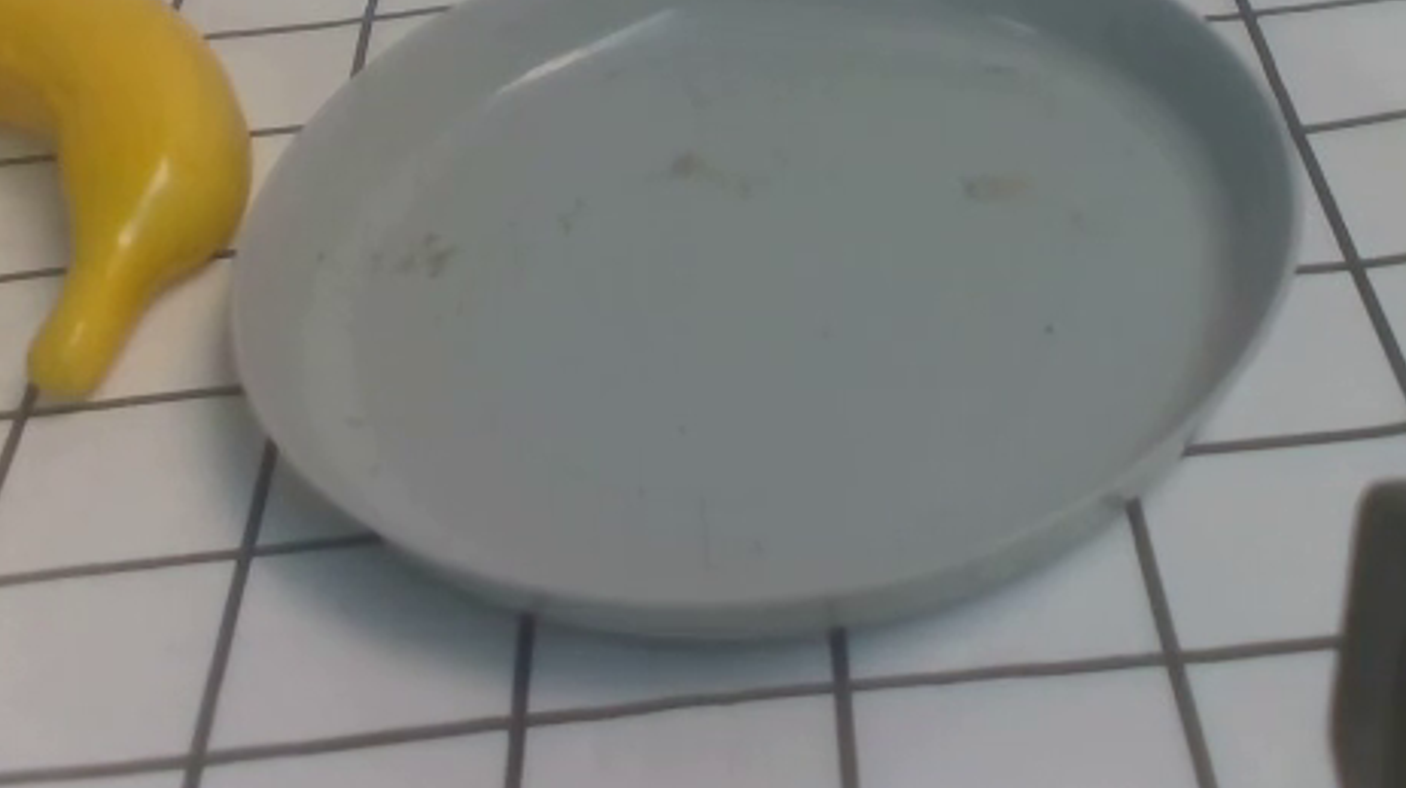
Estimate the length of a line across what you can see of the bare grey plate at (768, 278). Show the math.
Real size ≈ 18.4 cm
Opposite edges: (232, 275), (1291, 275)
Size in the image = 1291 - 232 = 1059 px
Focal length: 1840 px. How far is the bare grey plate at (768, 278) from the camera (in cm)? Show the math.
Distance = focal length · real size / size in the image = 1840 · 18.4 / 1059 = 32.0 cm
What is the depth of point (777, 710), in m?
0.27
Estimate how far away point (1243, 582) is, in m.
0.28
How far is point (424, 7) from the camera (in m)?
0.43
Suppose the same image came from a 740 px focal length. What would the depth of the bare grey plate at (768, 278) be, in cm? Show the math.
Distance = focal length · real size / size in the image = 740 · 18.4 / 1059 = 12.9 cm
